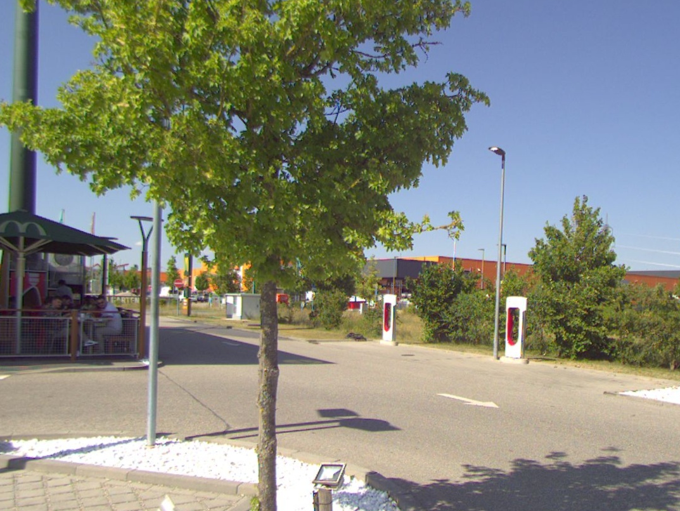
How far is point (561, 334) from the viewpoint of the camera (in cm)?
1880

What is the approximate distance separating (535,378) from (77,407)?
9.08 meters

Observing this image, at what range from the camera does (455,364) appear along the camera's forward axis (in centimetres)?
1562

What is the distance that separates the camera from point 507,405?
888cm

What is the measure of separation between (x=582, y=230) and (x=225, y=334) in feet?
46.4

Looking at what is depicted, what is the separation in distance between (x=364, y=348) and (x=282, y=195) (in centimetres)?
1715

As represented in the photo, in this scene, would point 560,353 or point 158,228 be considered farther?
point 560,353

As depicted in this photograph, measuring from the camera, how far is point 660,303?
16.6 metres

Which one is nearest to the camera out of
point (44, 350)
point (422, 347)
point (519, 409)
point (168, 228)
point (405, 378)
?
point (168, 228)

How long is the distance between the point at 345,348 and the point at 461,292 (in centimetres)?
632

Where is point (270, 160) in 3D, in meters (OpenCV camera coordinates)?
(-0.33, -0.45, 3.16)

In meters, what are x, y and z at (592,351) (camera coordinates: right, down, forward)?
(8.01, 2.89, 18.97)

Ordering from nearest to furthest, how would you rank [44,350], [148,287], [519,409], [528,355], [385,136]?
[385,136], [148,287], [519,409], [44,350], [528,355]

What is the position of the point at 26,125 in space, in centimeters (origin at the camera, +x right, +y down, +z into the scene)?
(-146, -58, 313)

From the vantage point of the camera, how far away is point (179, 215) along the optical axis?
2.83m

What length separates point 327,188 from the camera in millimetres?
2926

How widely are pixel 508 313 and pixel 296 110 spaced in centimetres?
1940

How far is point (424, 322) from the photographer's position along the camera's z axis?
82.7ft

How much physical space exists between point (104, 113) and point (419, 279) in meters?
23.0

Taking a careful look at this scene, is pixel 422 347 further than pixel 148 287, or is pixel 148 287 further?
pixel 422 347

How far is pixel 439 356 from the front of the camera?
17.4 meters

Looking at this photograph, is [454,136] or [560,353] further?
[560,353]

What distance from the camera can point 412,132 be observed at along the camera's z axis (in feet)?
10.8
